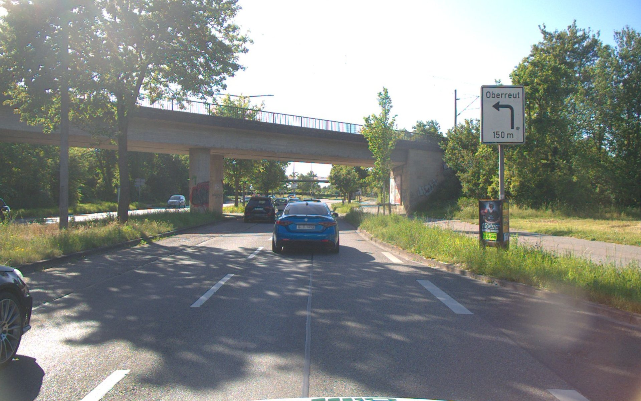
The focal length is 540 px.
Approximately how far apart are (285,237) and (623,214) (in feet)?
83.9

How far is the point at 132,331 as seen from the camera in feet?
19.5

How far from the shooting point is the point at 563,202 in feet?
115

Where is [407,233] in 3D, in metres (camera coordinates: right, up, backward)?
(2.51, -1.05, -16.65)

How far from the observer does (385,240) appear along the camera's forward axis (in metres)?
18.9

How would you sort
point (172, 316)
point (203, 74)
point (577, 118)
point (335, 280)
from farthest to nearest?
1. point (577, 118)
2. point (203, 74)
3. point (335, 280)
4. point (172, 316)

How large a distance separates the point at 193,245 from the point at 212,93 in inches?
197

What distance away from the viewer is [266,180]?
75363 mm

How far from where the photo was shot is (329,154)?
4196 centimetres

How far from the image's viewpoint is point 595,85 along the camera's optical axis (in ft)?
122

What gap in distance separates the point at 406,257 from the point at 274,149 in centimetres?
2460

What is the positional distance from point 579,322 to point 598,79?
119ft

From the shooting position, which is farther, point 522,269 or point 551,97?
point 551,97

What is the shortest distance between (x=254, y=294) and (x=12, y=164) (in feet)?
171

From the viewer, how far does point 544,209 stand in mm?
34185

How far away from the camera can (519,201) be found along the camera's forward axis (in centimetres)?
3600

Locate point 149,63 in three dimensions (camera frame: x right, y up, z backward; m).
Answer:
(-5.42, 3.92, -16.58)

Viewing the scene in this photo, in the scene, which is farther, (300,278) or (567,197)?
(567,197)

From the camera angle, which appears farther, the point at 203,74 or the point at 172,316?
the point at 203,74

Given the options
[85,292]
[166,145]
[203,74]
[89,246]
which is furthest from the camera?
[166,145]

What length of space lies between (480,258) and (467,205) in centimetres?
2636

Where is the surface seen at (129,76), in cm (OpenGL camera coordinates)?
(-698, 409, -1915)

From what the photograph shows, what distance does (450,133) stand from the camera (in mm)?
44517
